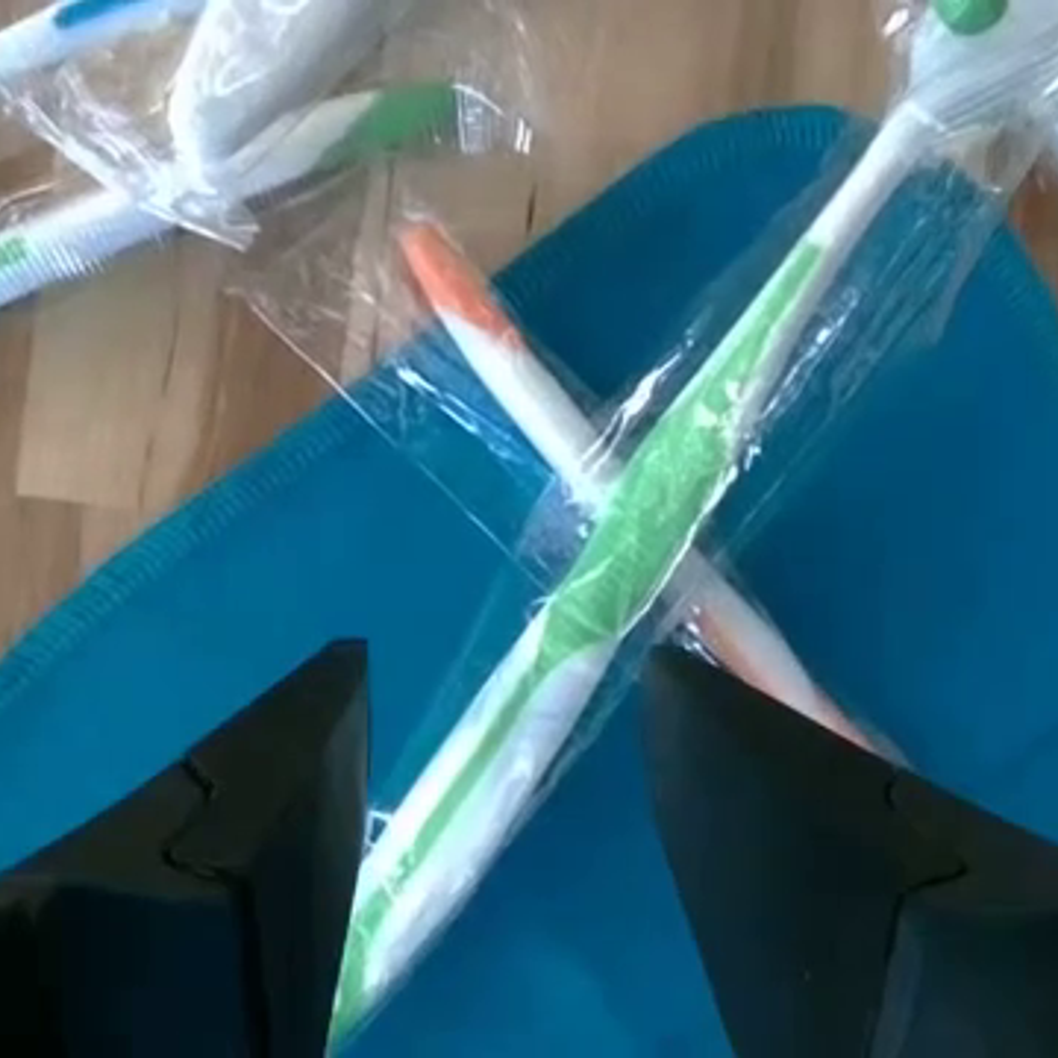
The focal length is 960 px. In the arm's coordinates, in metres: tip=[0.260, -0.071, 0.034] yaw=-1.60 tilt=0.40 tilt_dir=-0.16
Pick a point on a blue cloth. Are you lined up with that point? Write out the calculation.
Blue cloth: at (947, 589)
Where the gripper would land: (491, 688)
Gap right in the picture ≈ 0.068 m
Gap up in the picture ≈ 0.013 m
Picture right, in the arm's axes = (cos(yaw), sin(yaw)) = (cos(-1.60), sin(-1.60)) = (-0.029, -1.000)
Picture up, in the arm's axes = (-sin(yaw), cos(yaw)) = (1.000, -0.029)
Move = gap right × picture right + gap up × picture up = 0.068 × (-0.029, -1.000) + 0.013 × (1.000, -0.029) = (0.011, -0.068) m
Target = tip + move = (0.260, -0.071) + (0.011, -0.068) = (0.271, -0.139) m
Length of the move = √(0.011² + (-0.068)²) = 0.069 m
Lined up (within 0.02 m)? 0.069 ≥ 0.02, so no
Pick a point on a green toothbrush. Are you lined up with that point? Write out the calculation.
Green toothbrush: at (653, 530)
Where the gripper would land: (491, 688)
Gap right in the picture ≈ 0.019 m
Gap up in the picture ≈ 0.021 m
Picture right, in the arm's axes = (cos(yaw), sin(yaw)) = (cos(-1.60), sin(-1.60)) = (-0.029, -1.000)
Picture up, in the arm's axes = (-sin(yaw), cos(yaw)) = (1.000, -0.029)
Move = gap right × picture right + gap up × picture up = 0.019 × (-0.029, -1.000) + 0.021 × (1.000, -0.029) = (0.020, -0.020) m
Target = tip + move = (0.260, -0.071) + (0.020, -0.020) = (0.280, -0.091) m
Length of the move = √(0.020² + (-0.020)²) = 0.028 m
Lined up (within 0.02 m)? 0.028 ≥ 0.02, so no
